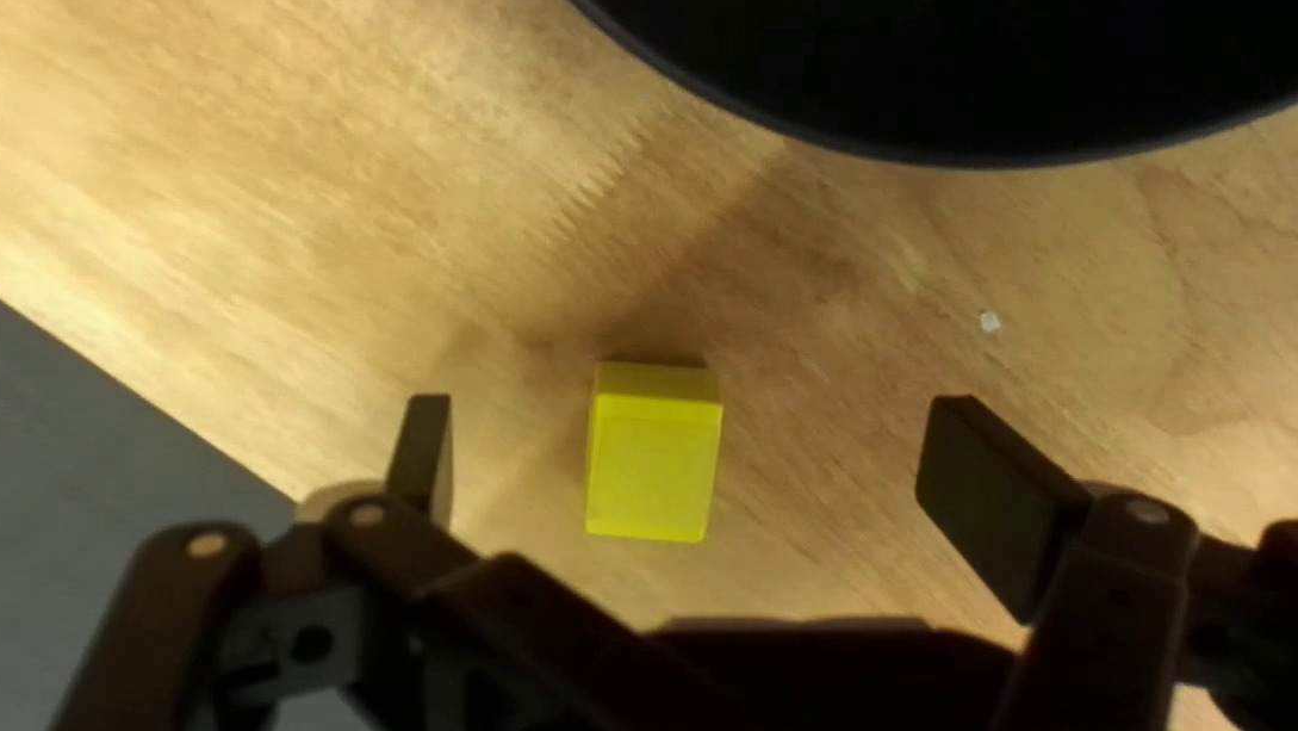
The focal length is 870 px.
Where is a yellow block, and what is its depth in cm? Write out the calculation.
Position in the image: (653, 471)
Endpoints: (645, 539), (660, 364)
Apparent span = √((660 − 645)² + (539 − 364)²) = 176 px
Actual span ≈ 4.0 cm
Depth = focal length × actual span / apparent span = 870 × 4.0 / 176 = 19.8 cm
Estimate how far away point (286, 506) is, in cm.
23.3
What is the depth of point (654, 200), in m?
0.19
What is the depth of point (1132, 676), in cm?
7.9
